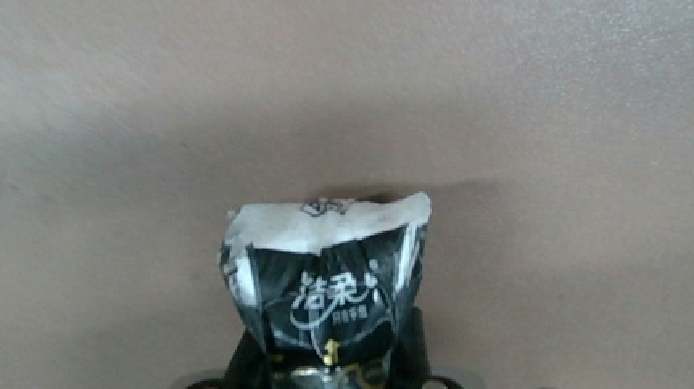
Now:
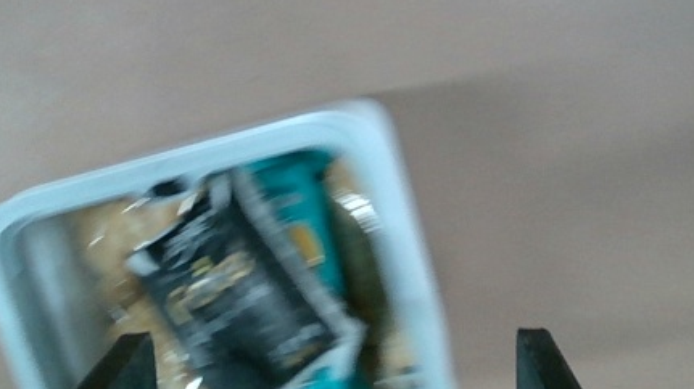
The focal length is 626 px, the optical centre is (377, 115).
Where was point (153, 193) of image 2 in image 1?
out of view
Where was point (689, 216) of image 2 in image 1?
out of view
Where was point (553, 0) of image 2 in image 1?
out of view
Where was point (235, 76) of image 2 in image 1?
out of view
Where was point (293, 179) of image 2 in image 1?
out of view
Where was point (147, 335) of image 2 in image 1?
on the gripper
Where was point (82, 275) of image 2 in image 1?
out of view
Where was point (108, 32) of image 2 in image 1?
out of view
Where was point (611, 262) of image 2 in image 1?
out of view
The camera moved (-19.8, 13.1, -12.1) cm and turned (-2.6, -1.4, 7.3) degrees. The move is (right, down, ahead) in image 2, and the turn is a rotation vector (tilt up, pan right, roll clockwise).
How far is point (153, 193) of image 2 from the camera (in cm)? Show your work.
Same point in image 1: out of view, so can't triangulate
Depth by eye ≈ 20.9 cm
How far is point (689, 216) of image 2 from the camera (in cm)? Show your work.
Same point in image 1: out of view, so can't triangulate
Depth by eye ≈ 31.8 cm
